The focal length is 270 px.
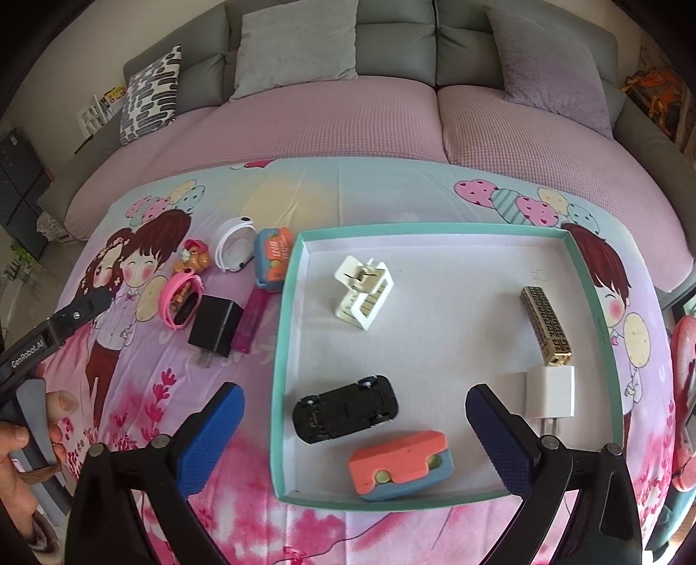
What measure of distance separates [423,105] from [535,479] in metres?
0.68

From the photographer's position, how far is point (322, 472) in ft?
0.57

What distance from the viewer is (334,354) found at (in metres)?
0.22

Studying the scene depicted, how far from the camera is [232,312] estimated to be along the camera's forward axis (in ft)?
0.75

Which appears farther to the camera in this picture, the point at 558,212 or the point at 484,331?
the point at 558,212

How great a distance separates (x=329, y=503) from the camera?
0.15 metres

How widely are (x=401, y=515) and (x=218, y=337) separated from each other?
0.21m

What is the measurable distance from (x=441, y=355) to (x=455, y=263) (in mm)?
92

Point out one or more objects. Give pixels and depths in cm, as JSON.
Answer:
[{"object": "gold patterned case", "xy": [545, 327], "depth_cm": 16.9}, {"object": "black toy car", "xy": [345, 409], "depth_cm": 17.2}, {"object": "magenta stick", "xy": [250, 321], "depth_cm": 23.8}, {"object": "cream hair clip", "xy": [363, 291], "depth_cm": 19.1}, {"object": "orange-blue toy", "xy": [400, 463], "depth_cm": 15.7}, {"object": "white charger", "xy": [550, 391], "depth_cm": 15.3}]

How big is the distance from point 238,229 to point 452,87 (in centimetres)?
80.0

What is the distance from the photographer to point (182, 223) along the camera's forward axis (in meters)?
0.32

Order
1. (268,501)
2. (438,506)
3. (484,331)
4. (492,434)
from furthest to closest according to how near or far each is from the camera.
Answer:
(484,331) → (268,501) → (438,506) → (492,434)

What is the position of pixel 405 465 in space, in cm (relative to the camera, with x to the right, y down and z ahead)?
(3.6, 10.8, 15.6)

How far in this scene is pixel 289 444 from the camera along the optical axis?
182 mm

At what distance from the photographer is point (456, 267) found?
0.783 ft

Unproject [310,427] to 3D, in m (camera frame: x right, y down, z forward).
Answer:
(-0.030, 0.084, 0.171)

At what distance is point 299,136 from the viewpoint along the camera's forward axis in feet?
1.35

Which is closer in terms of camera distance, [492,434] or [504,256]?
[492,434]
